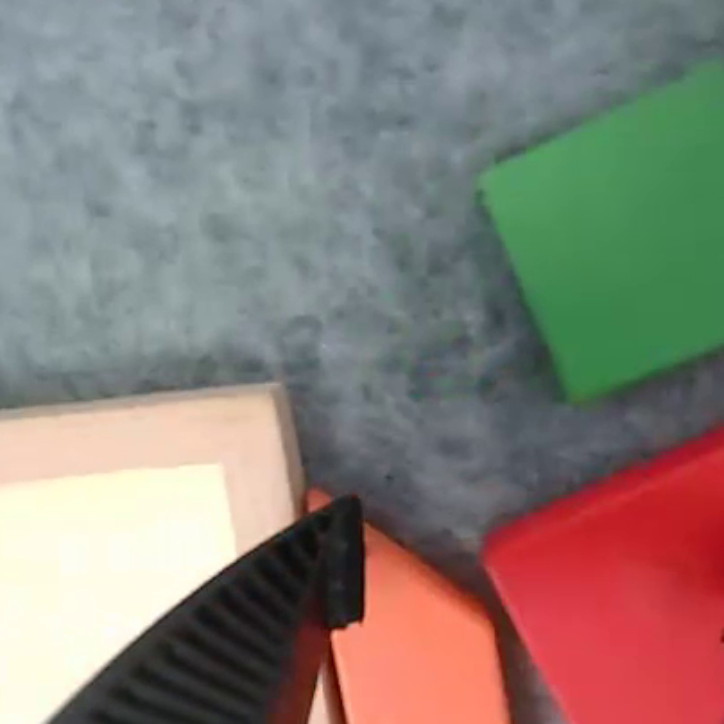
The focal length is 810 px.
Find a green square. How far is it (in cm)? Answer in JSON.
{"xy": [642, 226], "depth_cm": 10.6}
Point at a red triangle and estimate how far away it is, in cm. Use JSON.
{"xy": [617, 577], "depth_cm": 11.8}
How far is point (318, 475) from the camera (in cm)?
12.6
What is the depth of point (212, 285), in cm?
12.1
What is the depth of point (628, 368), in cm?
11.0
